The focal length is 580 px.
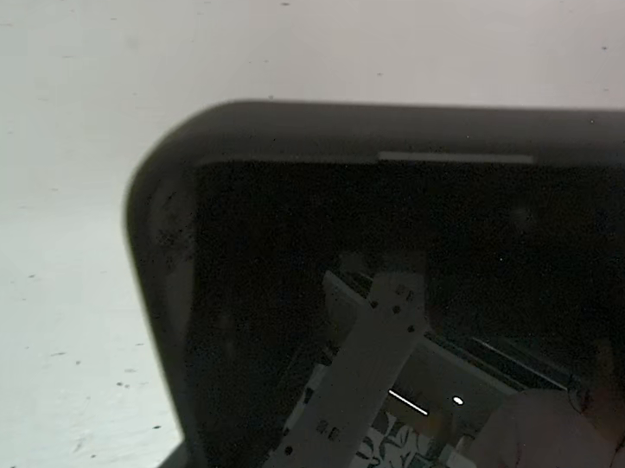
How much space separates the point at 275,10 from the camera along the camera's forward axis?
23.8 cm

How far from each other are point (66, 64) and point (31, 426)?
122mm

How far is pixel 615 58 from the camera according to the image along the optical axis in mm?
274

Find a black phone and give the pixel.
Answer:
[463,332]

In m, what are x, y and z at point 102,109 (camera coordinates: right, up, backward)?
(-0.074, 0.045, -0.236)

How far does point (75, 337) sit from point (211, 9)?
124 millimetres

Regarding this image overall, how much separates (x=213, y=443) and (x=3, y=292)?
0.176 m

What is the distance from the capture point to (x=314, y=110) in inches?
2.47

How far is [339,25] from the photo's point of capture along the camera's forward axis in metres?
0.244

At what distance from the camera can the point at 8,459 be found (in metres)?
0.256

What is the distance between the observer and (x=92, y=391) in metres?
0.257

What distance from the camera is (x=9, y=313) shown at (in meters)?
0.245

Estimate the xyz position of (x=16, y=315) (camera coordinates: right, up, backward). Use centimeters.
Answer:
(-9.9, -2.3, -24.6)

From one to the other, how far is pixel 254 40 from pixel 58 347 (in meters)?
0.127

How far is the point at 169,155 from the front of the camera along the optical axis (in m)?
0.069
